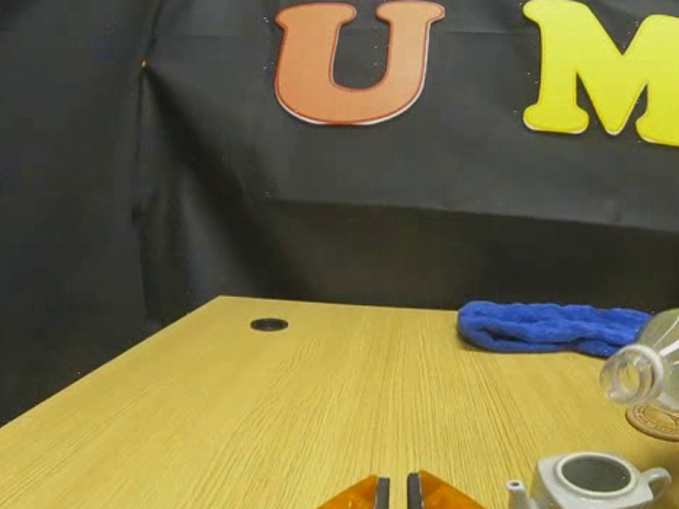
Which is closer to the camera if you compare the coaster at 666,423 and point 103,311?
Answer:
coaster at 666,423
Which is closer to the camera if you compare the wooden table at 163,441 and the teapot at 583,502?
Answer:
teapot
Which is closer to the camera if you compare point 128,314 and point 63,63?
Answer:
point 63,63
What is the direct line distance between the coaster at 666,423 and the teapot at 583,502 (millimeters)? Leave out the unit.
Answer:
234
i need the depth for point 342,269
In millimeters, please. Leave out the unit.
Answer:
768
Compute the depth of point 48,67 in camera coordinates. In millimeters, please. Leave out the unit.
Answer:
616
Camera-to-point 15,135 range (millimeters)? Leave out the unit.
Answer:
590
